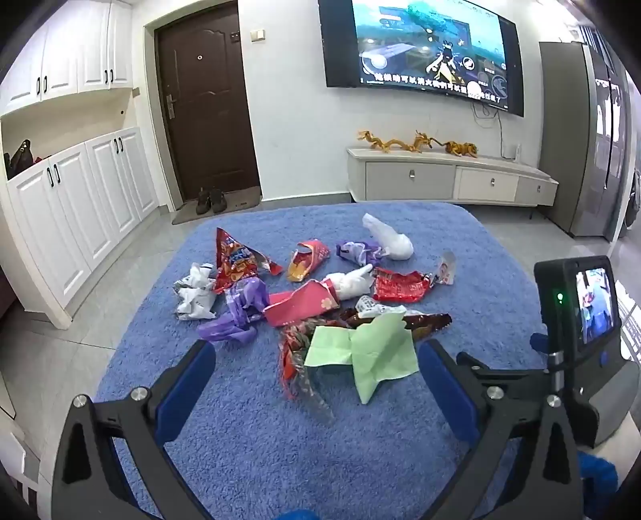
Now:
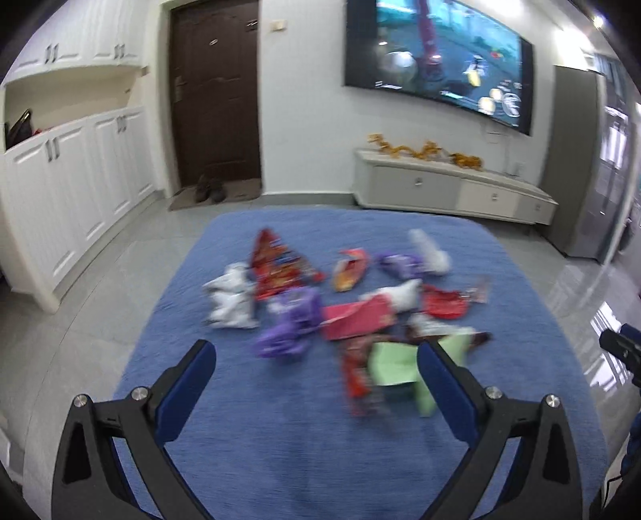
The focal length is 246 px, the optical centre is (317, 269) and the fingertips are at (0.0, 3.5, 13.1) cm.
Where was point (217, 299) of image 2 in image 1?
[181, 295]
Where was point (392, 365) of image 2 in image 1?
[332, 349]
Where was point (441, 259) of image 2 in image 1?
[398, 242]
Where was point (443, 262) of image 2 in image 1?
[401, 245]
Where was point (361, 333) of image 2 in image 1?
[301, 318]
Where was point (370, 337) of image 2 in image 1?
[308, 321]
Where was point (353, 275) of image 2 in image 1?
[307, 264]
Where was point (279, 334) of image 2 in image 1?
[225, 321]
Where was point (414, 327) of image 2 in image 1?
[358, 310]
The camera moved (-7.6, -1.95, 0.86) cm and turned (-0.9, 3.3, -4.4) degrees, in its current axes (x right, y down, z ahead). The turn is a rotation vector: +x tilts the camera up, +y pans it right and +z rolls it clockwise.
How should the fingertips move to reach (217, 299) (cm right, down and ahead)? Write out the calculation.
Match in image 1: (181, 295)
Lens distortion: too large to triangulate
Depth by eye ≈ 25.5 cm
Right of the camera ≈ -11.1 cm
Down from the camera ≈ 3.4 cm
From the fingertips = (right, down, depth) − fingertips = (-11.1, 3.4, 25.5) − (0.0, 3.5, 13.1) = (-11.1, -0.1, 12.4) cm
Between the fingers? no
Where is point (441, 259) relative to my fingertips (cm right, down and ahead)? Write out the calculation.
Match in image 1: (398, 242)
Lens distortion: too large to triangulate
Depth by eye ≈ 31.4 cm
Right of the camera ≈ 17.3 cm
Down from the camera ≈ -1.4 cm
From the fingertips = (right, down, depth) − fingertips = (17.3, -1.4, 31.4) − (0.0, 3.5, 13.1) = (17.3, -4.9, 18.3) cm
Between the fingers? no
